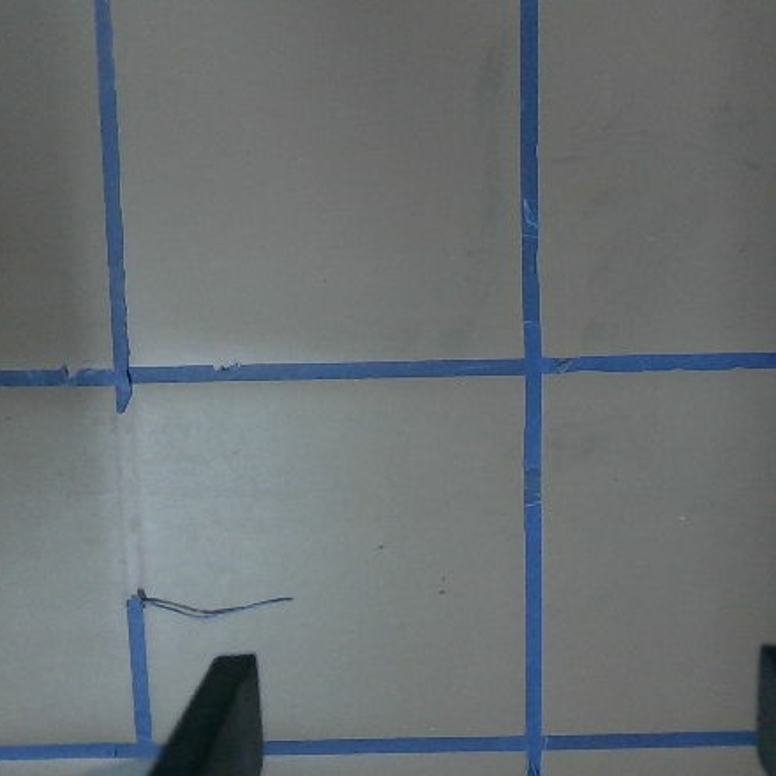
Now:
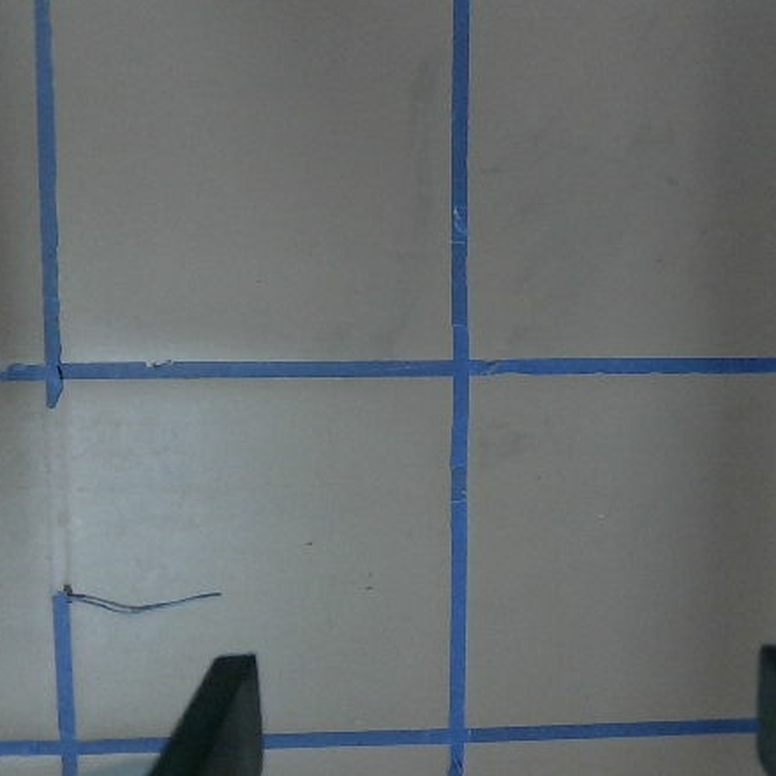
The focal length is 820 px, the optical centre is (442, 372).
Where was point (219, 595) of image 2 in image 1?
[291, 599]
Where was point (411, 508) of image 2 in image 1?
[484, 511]
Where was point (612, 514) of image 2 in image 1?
[693, 515]
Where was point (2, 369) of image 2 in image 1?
[72, 374]
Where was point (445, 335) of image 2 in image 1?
[516, 333]
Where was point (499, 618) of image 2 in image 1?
[576, 623]
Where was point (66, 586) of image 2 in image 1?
[139, 590]
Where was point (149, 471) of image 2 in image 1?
[218, 475]
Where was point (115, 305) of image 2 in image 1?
[182, 309]
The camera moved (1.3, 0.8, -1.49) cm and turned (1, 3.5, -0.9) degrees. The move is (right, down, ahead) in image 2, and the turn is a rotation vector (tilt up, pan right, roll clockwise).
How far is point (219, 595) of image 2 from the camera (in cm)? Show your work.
In image 1: (291, 599)
Lens distortion: small
Corrected for the turn = (291, 599) rotated by (-1, -3.5, 0.9) degrees = (234, 615)
Shift in y = 615 - 595 = 20 px
Pixels from centre = 615 - 372 = 243 px
Depth = (focal length * move down - pixels from centre * move ahead) / shift = (820 * 0.8 - 243 * (-1.49)) / 20 = (656 - (-362.07)) / 20 = 1018.07 / 20 = 50.9 cm
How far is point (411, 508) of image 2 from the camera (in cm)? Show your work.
In image 1: (484, 511)
Lens distortion: small
Corrected for the turn = (484, 511) rotated by (-1, -3.5, 0.9) degrees = (432, 526)
Shift in x = 432 - 411 = 21 px
Pixels from centre = 432 - 442 = -10 px
Depth = (focal length * move right - pixels from centre * move ahead) / shift = (820 * 1.3 - (-10) * (-1.49)) / 21 = (1066 - 14.9) / 21 = 1051.1 / 21 = 50.1 cm
